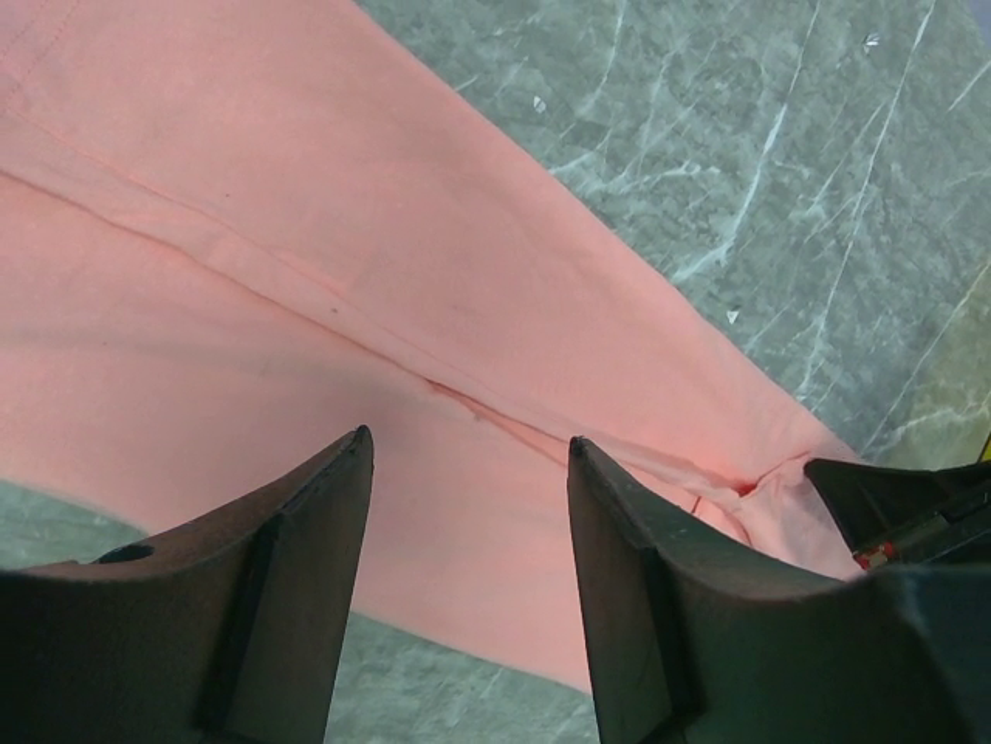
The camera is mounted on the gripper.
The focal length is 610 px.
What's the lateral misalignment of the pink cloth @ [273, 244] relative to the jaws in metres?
left: 0.082 m
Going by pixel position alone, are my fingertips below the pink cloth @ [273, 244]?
yes
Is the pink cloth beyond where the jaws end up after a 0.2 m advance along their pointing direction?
no
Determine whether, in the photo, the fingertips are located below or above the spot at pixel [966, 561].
above
